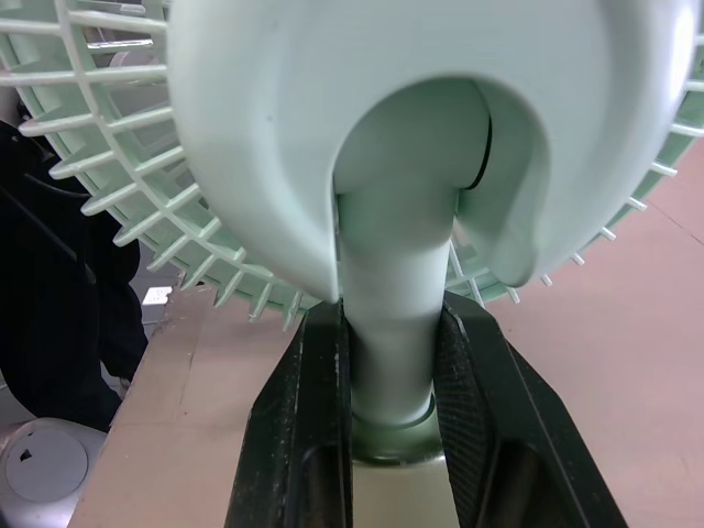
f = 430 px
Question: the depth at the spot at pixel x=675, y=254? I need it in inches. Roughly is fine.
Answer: I'd estimate 12 in.

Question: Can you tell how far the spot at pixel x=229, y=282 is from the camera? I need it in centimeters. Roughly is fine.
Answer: Close to 9 cm.

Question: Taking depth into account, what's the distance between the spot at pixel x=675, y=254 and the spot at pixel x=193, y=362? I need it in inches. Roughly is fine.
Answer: Estimated: 13 in.

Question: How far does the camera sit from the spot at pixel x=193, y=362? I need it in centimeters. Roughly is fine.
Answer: The depth is 24 cm.

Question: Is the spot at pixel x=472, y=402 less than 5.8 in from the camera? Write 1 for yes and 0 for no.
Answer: 1

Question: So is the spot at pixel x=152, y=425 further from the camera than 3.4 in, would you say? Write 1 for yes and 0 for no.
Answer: 1

